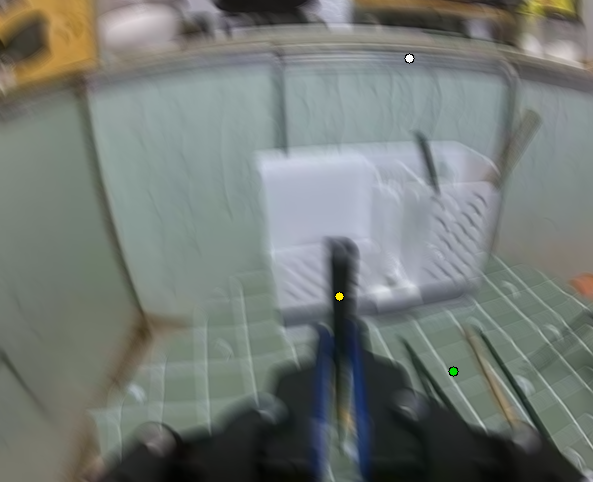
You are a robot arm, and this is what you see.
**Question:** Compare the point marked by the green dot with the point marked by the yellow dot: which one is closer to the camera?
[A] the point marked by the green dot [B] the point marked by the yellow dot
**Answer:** B

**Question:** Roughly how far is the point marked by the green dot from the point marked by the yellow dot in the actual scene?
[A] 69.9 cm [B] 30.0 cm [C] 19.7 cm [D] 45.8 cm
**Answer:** B

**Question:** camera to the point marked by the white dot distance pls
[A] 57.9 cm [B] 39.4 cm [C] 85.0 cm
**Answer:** A

